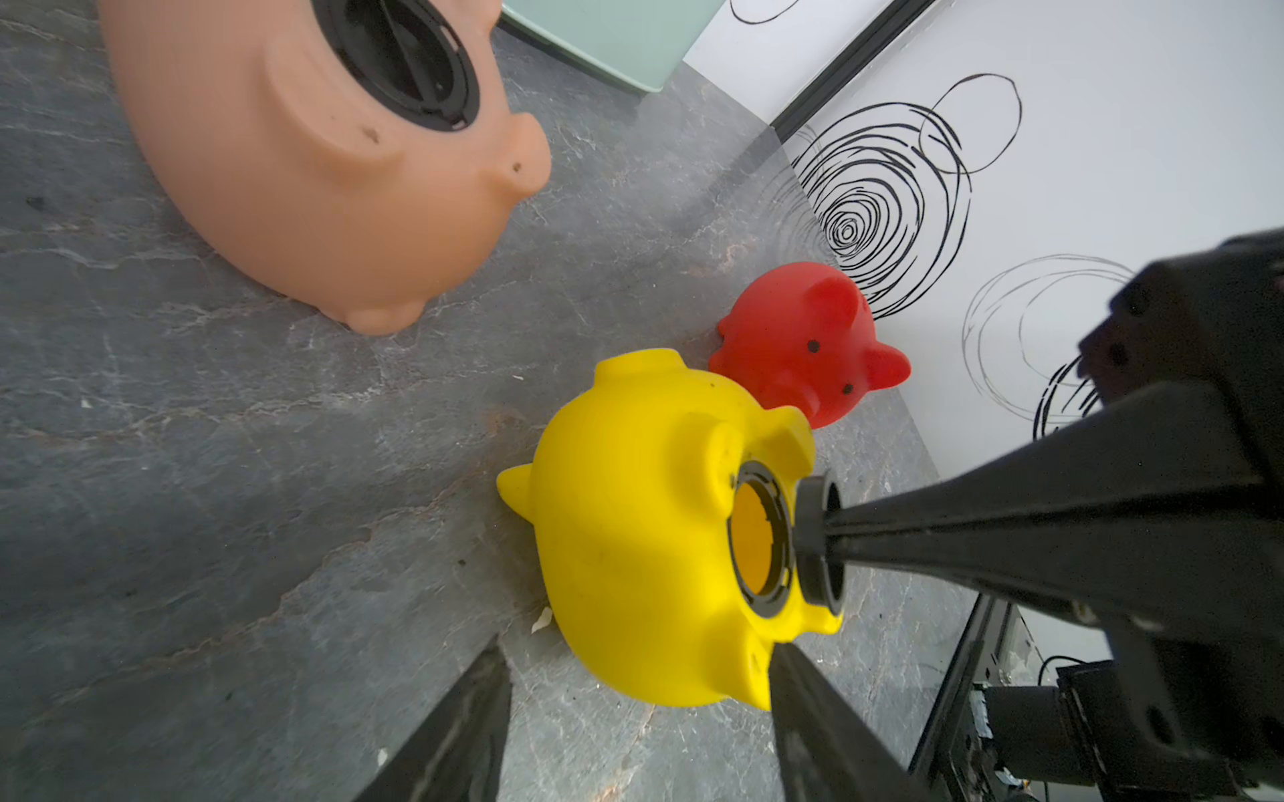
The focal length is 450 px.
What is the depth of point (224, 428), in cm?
14.1
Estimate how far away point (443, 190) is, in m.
0.13
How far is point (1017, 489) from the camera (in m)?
0.10
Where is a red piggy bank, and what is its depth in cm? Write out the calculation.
Position in the image: (800, 352)
Endpoints: (752, 283), (844, 415)
Size in pixels = √((844 − 752)² + (415 − 283)²) = 161 px
Actual size ≈ 10.5 cm
Depth = focal length × actual size / size in pixels = 450 × 10.5 / 161 = 29.3 cm
